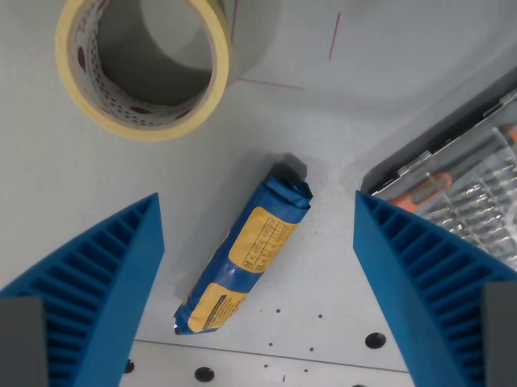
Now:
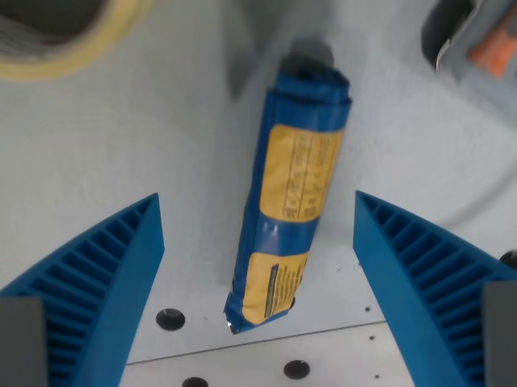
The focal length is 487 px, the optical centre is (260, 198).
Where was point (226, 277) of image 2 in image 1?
[182, 293]
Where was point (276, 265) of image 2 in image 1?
[224, 295]
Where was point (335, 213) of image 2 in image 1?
[273, 271]
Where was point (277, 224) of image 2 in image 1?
[235, 268]
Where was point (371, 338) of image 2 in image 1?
[266, 366]
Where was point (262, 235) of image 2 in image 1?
[223, 273]
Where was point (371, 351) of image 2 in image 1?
[262, 375]
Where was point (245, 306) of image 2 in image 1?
[191, 317]
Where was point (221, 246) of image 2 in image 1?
[187, 269]
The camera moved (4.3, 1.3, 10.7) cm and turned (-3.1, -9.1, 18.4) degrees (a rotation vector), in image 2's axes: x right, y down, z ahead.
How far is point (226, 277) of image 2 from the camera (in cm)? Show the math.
Same point in image 1: (182, 293)
Lens distortion: small
Without the rotation = (182, 293) rotated by (3.1, 9.1, -18.4) degrees = (288, 273)
Parallax in x = 288 - 226 = 62 px
Pixels from centre = 288 - 260 = 28 px
Depth = (focal length * move right - pixels from centre * move ahead) / parallax = (487 * 4.3 - 28 * 10.7) / 62 = (2094.1 - 299.6) / 62 = 1794.5 / 62 = 28.9 cm
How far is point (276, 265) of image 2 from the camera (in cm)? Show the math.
Same point in image 1: (224, 295)
Lens distortion: small
Without the rotation = (224, 295) rotated by (3.1, 9.1, -18.4) degrees = (328, 263)
Parallax in x = 328 - 276 = 52 px
Pixels from centre = 328 - 260 = 68 px
Depth = (focal length * move right - pixels from centre * move ahead) / parallax = (487 * 4.3 - 68 * 10.7) / 52 = (2094.1 - 727.6) / 52 = 1366.5 / 52 = 26.3 cm
